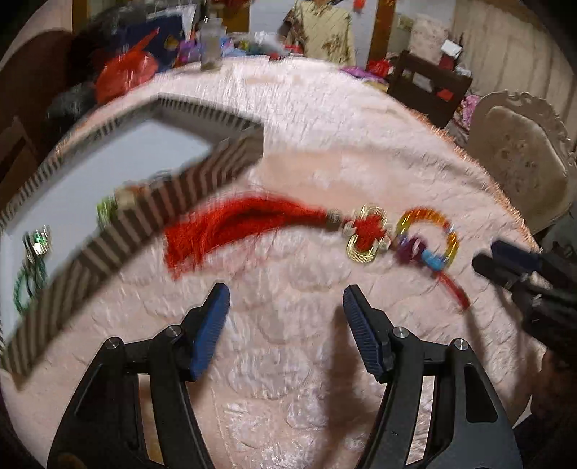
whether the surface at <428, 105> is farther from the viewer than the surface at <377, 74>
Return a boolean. False
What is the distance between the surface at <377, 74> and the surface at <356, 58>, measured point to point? Around 37.9 centimetres
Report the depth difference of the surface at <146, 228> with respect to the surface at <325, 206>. Around -3.8 centimetres
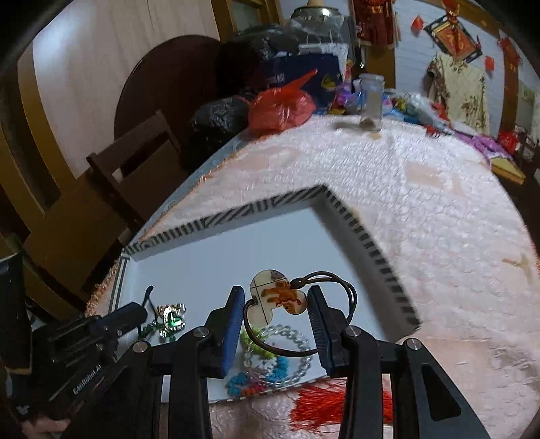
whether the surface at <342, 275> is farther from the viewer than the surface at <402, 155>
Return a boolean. False
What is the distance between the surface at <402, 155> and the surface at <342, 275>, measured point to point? Around 37.1 centimetres
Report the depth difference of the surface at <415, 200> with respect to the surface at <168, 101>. Around -47.7 centimetres
